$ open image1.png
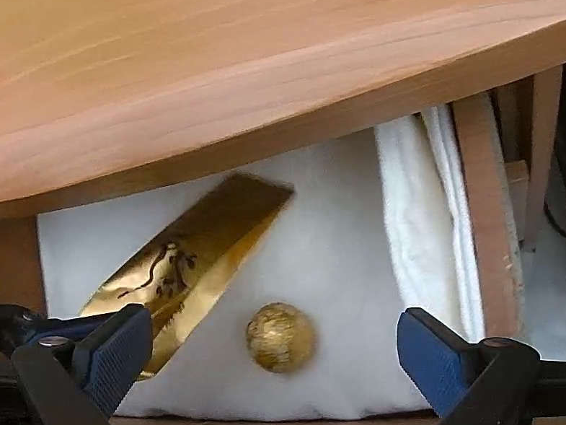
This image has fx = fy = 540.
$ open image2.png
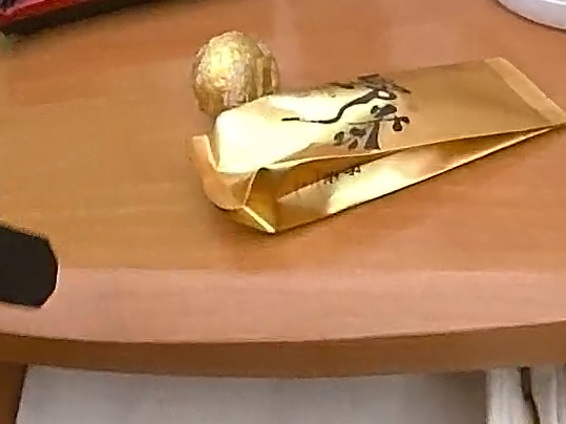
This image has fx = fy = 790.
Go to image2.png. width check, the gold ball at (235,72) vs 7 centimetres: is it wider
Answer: no
